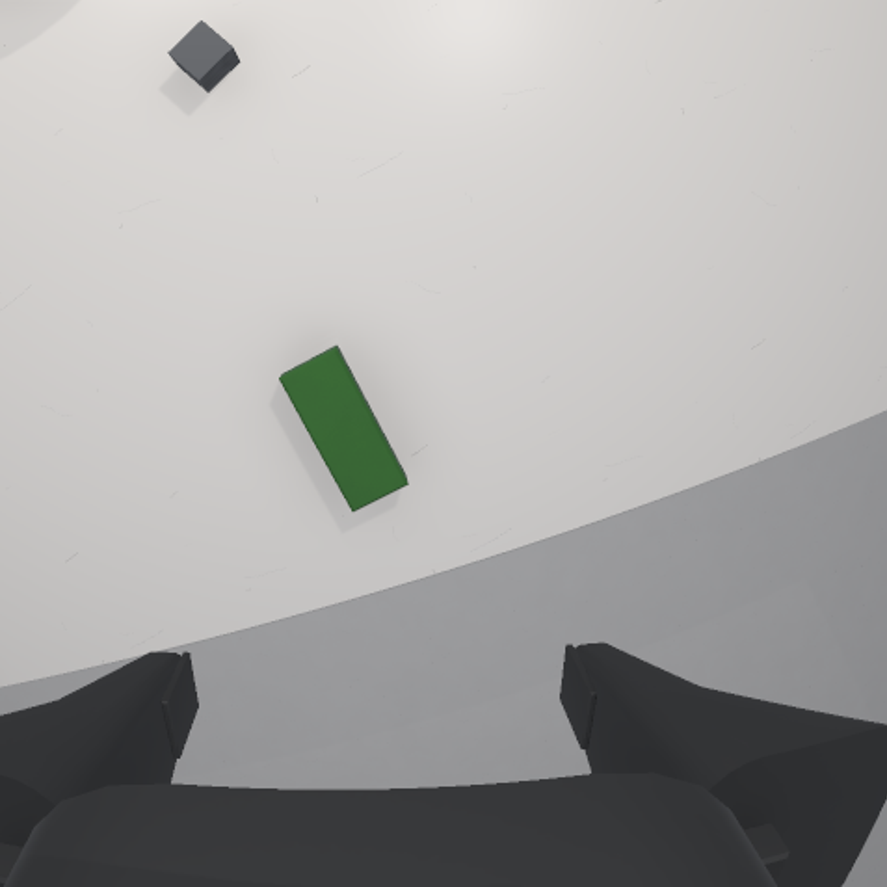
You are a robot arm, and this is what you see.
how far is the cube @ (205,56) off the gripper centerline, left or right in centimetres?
7.9 left
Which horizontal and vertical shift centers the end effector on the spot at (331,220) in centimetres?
2.0 left, 9.3 up
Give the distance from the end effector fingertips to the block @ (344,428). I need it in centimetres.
21.5
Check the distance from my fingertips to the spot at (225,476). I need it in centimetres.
24.9
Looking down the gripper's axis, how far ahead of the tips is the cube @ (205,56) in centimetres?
21.6
